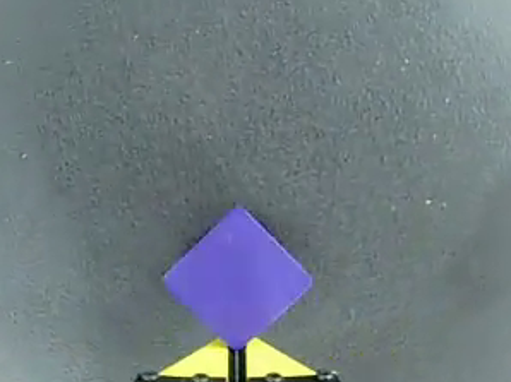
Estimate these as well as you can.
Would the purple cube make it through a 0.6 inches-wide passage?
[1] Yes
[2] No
[2] No

